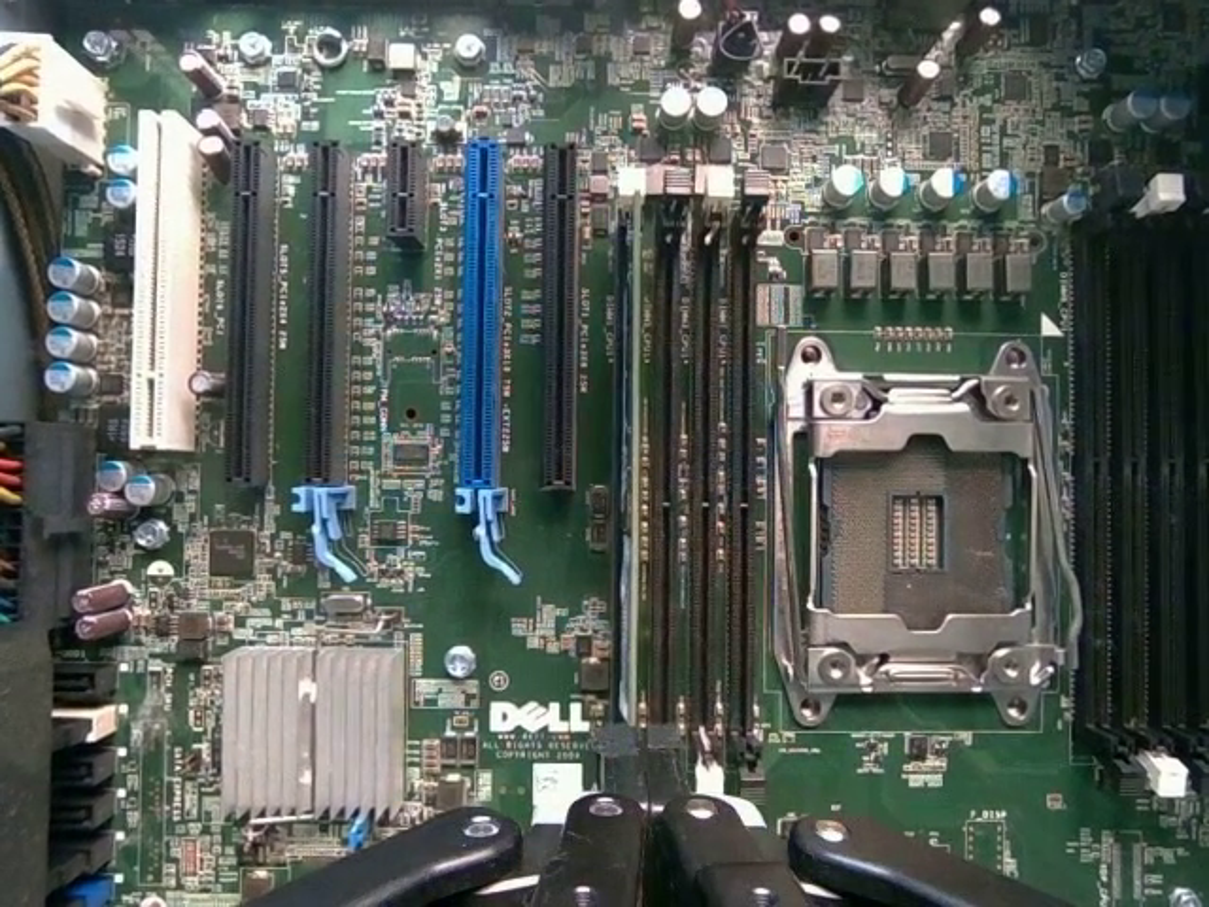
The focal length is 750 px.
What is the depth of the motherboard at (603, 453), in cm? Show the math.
Real span ≈ 26.6 cm
Opposite edges: (97, 453), (1083, 453)
Span in pixels = 1083 − 97 = 986 px
Depth = focal length × real span ÷ span in pixels = 750 × 26.6 ÷ 986 = 20.2 cm
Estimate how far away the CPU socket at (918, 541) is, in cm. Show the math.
Real span ≈ 8.4 cm
Opposite edges: (918, 375), (918, 692)
Span in pixels = 692 − 375 = 317 px
Depth = focal length × real span ÷ span in pixels = 750 × 8.4 ÷ 317 = 19.9 cm
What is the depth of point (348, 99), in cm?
20.2
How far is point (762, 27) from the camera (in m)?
0.202
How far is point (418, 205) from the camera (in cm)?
19.5
